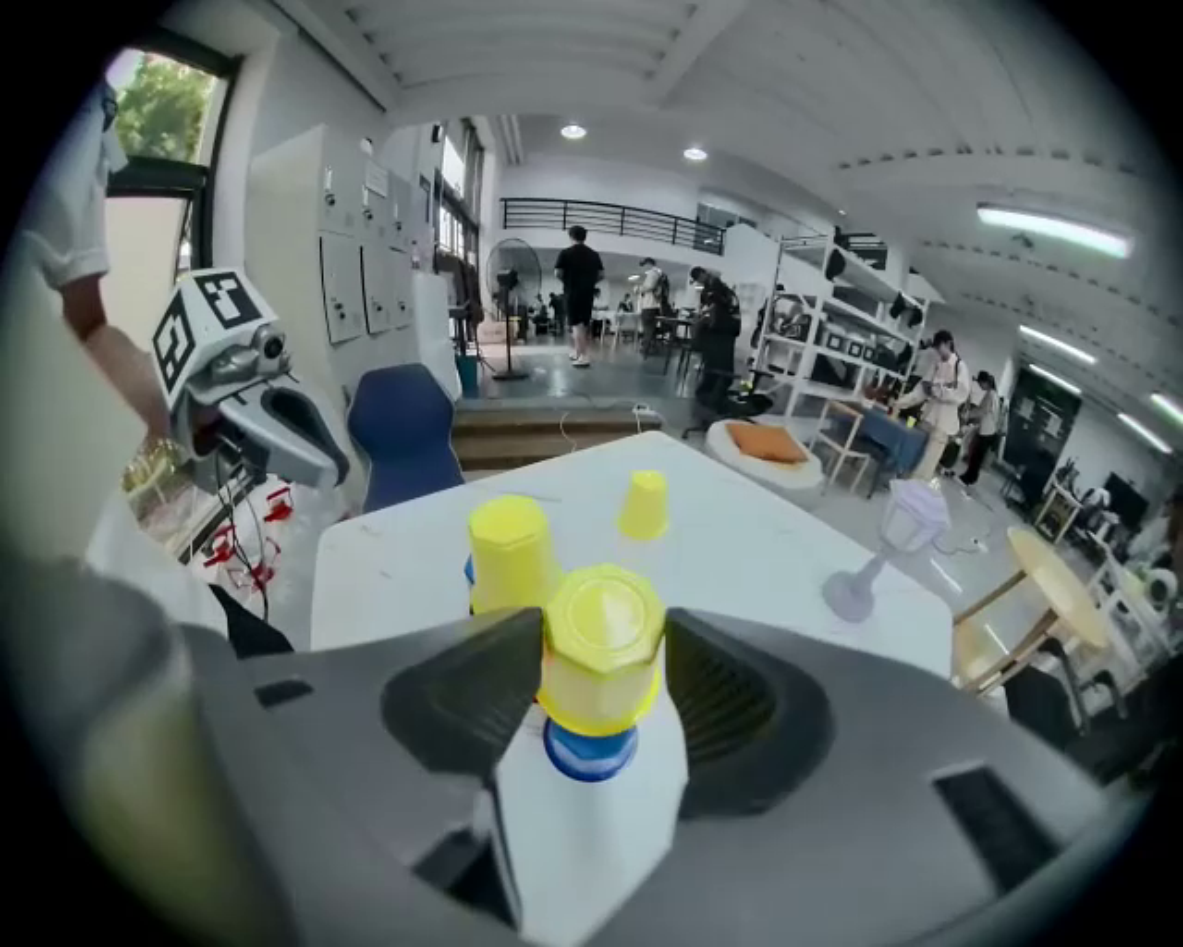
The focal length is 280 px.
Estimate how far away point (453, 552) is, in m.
0.323
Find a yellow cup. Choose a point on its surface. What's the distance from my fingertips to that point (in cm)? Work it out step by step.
Where the fingertips would meet: at (583, 601), depth ≈ 10.7 cm
Yellow cup: at (647, 507), depth ≈ 35.1 cm
Ahead = object depth − fingertip depth = 35.1 − 10.7 = 24.4 cm
Right of the fingertips ≈ 6.7 cm
Down from the fingertips ≈ -0.5 cm
Straight-line distance = √(ahead² + right² + down²) = √(24.4² + 6.7² + (-0.5)²) = 25.3 cm
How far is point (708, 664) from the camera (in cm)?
6.9
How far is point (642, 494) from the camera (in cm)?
34.5
